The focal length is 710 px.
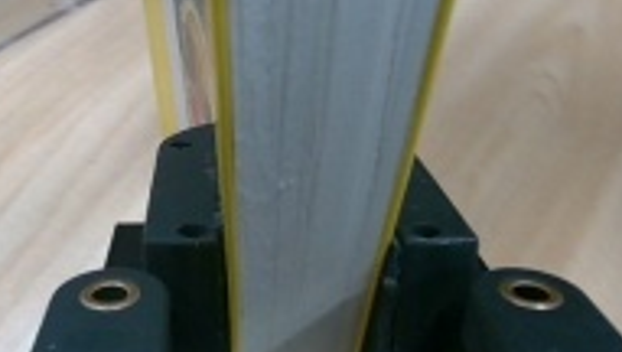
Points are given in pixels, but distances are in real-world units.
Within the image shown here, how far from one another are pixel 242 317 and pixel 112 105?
204 mm

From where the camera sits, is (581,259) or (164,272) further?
(581,259)

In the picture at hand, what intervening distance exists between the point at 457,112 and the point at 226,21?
0.22 meters

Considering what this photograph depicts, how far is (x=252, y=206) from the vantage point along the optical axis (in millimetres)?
72

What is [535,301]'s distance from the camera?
0.08 meters

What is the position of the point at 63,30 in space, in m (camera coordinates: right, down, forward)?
(-0.109, -0.064, 0.302)

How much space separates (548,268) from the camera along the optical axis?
0.709ft

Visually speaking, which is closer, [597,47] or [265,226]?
[265,226]

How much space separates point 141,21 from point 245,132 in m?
0.26

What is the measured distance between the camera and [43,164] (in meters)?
0.24

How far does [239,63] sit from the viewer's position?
0.206 feet

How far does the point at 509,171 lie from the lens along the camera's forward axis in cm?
24.7

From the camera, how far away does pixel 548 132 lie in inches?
10.32

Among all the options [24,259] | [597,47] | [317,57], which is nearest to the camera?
[317,57]

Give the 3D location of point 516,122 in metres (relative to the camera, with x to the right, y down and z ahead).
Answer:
(0.073, -0.019, 0.265)

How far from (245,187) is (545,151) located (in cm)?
20.3

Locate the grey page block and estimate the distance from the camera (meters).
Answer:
(324,109), 0.068 meters

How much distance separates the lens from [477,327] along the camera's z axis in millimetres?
77
